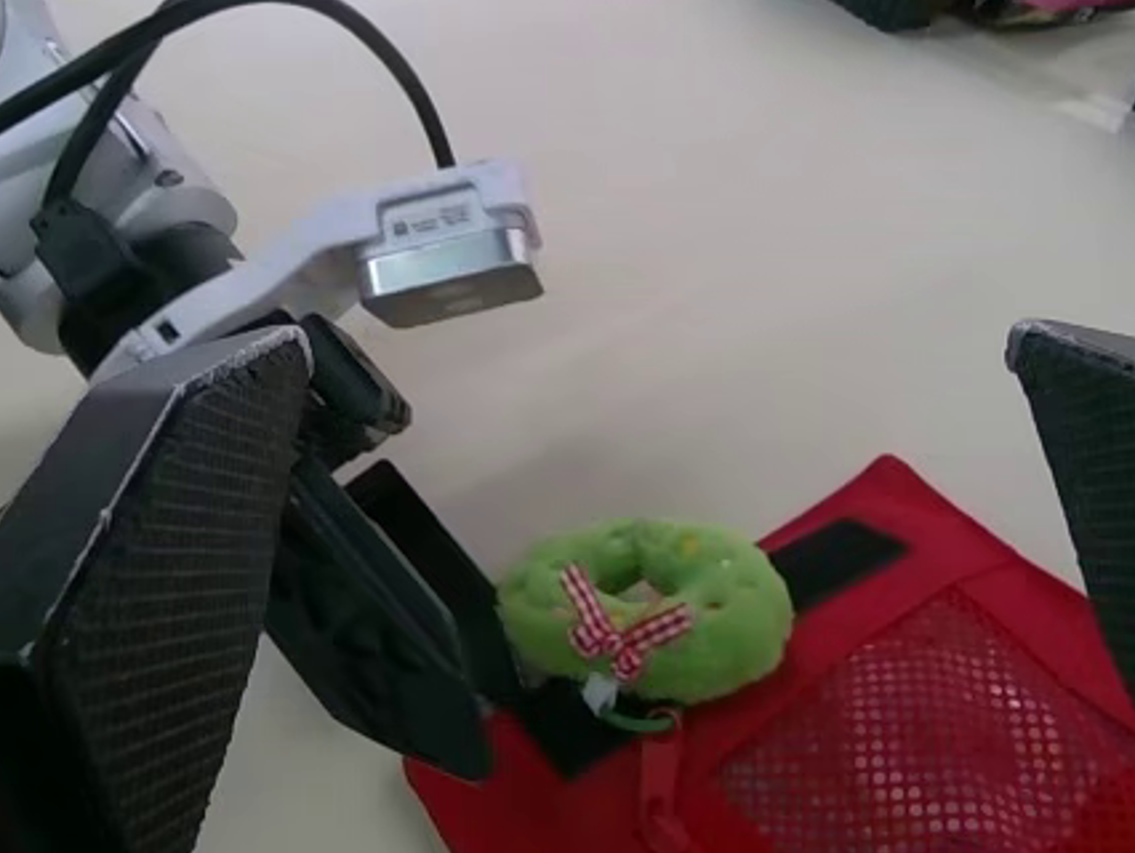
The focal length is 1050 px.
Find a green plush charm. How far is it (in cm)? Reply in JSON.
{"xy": [656, 609], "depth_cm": 26.5}
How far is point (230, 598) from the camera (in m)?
0.079
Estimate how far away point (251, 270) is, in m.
0.236
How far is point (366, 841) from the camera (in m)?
0.236
